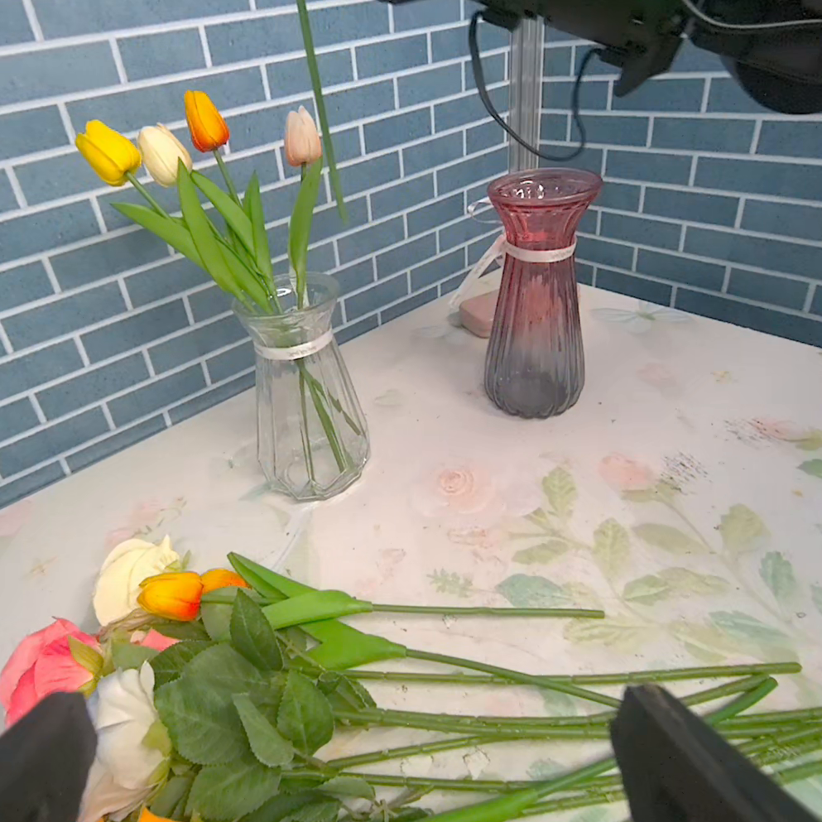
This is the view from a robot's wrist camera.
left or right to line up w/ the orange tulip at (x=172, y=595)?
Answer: left
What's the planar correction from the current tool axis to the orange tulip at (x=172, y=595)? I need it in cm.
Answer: left by 12.2 cm / down by 20.7 cm
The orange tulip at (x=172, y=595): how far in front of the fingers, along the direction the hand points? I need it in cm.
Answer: about 21.6 cm
